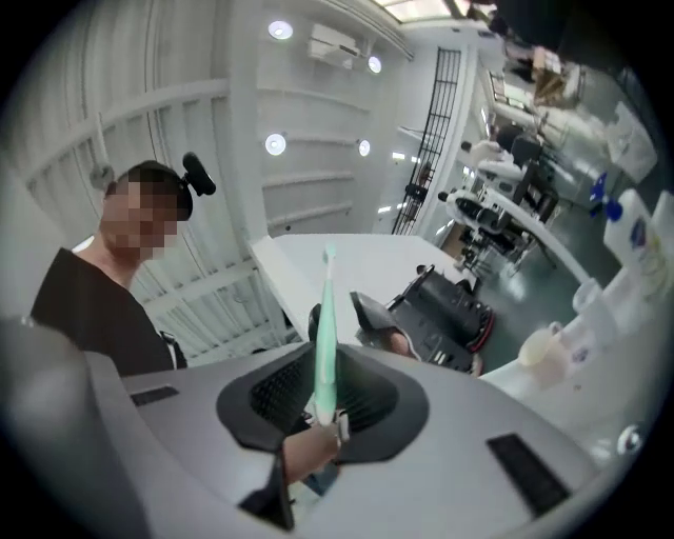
Distance of the spot at <403, 161> from the lens (centimetres)?
Answer:
578
Which of these two is further from the camera: the spot at <333, 207>, the spot at <293, 188>?
Answer:
spot at <333, 207>
how about the spot at <363, 256>, is it farther than 400cm from the camera
Return a boolean.
Answer:
False
Which of the spot at <402, 268> or the spot at <321, 135> is the shorter distance from the camera?
Answer:
spot at <402, 268>
